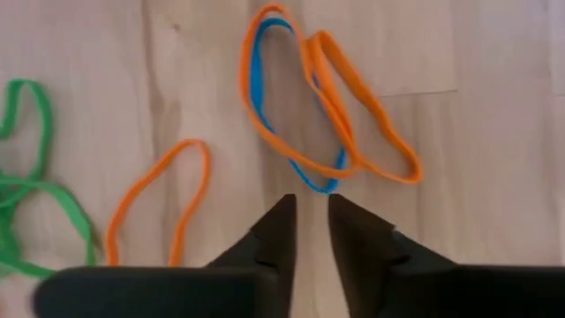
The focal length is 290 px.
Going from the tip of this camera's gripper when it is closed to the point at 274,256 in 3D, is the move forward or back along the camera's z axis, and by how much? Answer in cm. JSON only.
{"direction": "back", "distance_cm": 4.9}

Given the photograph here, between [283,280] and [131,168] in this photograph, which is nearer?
[283,280]

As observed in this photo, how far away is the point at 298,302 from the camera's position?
13.1 cm

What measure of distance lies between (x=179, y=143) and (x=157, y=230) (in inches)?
1.59

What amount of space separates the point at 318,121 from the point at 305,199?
1.40 inches

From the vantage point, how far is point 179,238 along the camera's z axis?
127 mm

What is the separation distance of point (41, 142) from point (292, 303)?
0.13m

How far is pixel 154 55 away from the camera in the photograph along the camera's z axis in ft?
0.41

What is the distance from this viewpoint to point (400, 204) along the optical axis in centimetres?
13.2

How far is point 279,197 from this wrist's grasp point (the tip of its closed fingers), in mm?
24

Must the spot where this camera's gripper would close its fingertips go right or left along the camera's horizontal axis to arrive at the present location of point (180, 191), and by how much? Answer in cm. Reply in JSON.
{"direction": "left", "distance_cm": 5.7}

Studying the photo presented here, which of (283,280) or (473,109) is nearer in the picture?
(283,280)

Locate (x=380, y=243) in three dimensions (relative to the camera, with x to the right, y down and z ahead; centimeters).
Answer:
(2.2, 1.9, 6.7)

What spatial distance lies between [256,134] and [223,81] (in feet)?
0.09

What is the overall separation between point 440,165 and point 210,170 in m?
0.11

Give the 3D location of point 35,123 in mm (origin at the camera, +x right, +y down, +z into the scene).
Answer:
(-110, -17, 125)

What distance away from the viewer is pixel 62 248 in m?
0.13

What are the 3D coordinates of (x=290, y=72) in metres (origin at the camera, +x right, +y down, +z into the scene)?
(0.003, -0.040, 0.129)

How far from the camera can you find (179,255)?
5.04 inches

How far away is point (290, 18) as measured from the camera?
127 mm

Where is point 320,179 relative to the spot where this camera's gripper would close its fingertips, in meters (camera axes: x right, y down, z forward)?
(0.006, -0.011, 0.021)

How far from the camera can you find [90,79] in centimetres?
12.6

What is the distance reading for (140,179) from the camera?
12.7 cm

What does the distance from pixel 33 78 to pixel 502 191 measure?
0.22 m

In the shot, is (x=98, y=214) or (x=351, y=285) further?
(x=98, y=214)
